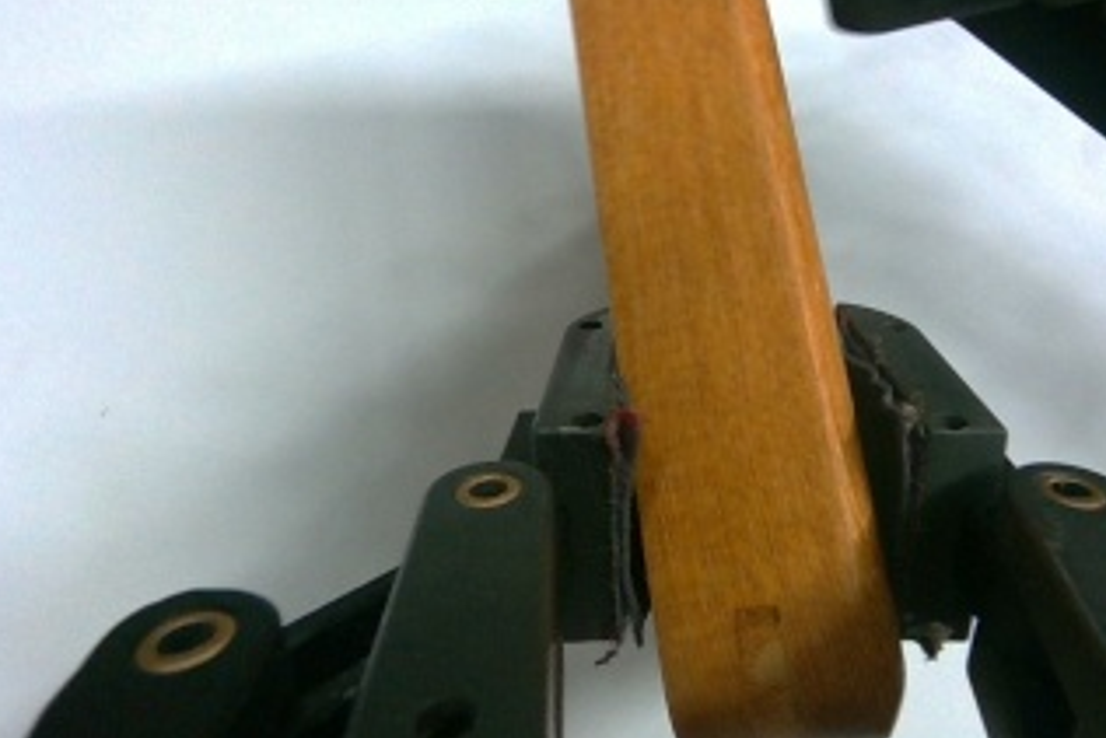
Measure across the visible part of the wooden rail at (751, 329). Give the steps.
True size ≈ 2.4 cm
Opposite edges: (618, 349), (833, 318)
Size in the image = √((833 − 618)² + (349 − 318)²) = 217 px
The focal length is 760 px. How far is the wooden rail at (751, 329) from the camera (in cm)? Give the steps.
Depth = focal length × true size ÷ size in the image = 760 × 2.4 ÷ 217 = 8.4 cm
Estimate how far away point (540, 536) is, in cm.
6.7
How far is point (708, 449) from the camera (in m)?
0.081
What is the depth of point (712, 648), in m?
0.078
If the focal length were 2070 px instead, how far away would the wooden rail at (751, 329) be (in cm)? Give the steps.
Depth = focal length × true size ÷ size in the image = 2070 × 2.4 ÷ 217 = 22.9 cm
